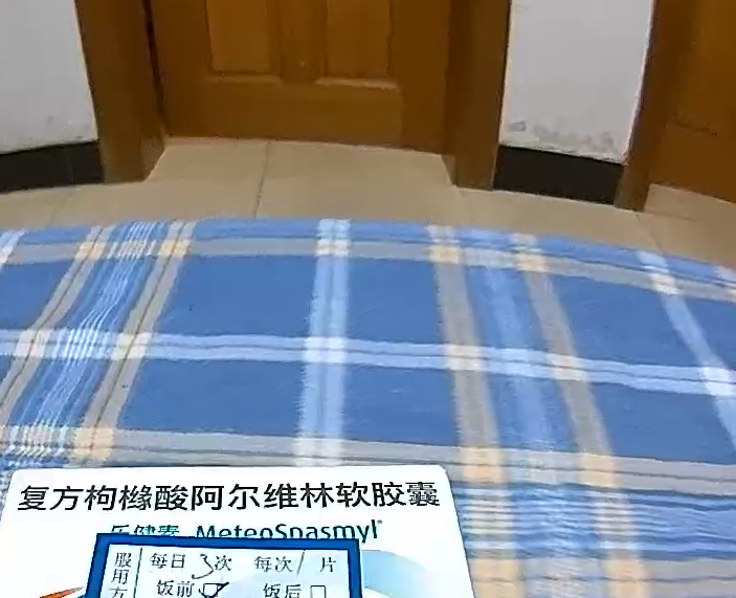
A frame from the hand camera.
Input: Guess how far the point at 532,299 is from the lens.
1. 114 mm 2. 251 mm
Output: 2.
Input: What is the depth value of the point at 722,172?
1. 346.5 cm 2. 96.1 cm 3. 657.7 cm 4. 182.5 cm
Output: 4.
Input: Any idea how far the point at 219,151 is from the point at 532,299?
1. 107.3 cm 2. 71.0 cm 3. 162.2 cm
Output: 3.
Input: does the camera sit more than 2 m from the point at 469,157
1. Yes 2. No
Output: 2.
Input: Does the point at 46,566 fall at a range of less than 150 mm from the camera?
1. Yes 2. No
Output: 1.
